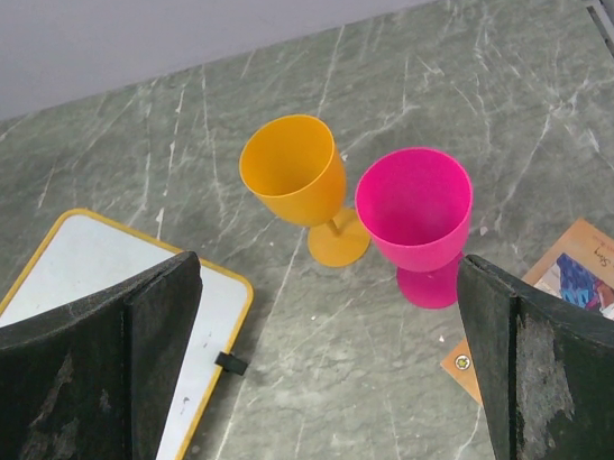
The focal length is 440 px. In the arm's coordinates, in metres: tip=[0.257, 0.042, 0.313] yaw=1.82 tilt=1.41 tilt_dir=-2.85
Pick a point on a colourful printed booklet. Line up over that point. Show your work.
Colourful printed booklet: pixel (606, 296)
Where the gripper would land: (432, 386)
Error right in the picture ≈ 0.163 m
Error up in the picture ≈ 0.069 m
Picture right, in the arm's axes = (cos(yaw), sin(yaw)) = (cos(1.82), sin(1.82)) = (-0.247, 0.969)
Picture up, in the arm's axes = (-sin(yaw), cos(yaw)) = (-0.969, -0.247)
Move = error right * picture right + error up * picture up = 0.163 * (-0.247, 0.969) + 0.069 * (-0.969, -0.247) = (-0.107, 0.141) m
Goal = tip + move = (0.257, 0.042) + (-0.107, 0.141) = (0.150, 0.183) m
Distance to move = sqrt((-0.107)^2 + 0.141^2) = 0.177 m
Lined up to begin with (within 0.02 m)? 0.177 >= 0.02, so no
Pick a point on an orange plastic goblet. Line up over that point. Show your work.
Orange plastic goblet: pixel (294, 173)
Where the gripper would land: (432, 386)
Error right in the picture ≈ -0.104 m
Error up in the picture ≈ 0.182 m
Picture right, in the arm's axes = (cos(yaw), sin(yaw)) = (cos(1.82), sin(1.82)) = (-0.247, 0.969)
Picture up, in the arm's axes = (-sin(yaw), cos(yaw)) = (-0.969, -0.247)
Move = error right * picture right + error up * picture up = -0.104 * (-0.247, 0.969) + 0.182 * (-0.969, -0.247) = (-0.151, -0.146) m
Goal = tip + move = (0.257, 0.042) + (-0.151, -0.146) = (0.106, -0.104) m
Distance to move = sqrt((-0.151)^2 + (-0.146)^2) = 0.210 m
Lined up to begin with (within 0.02 m)? 0.210 >= 0.02, so no
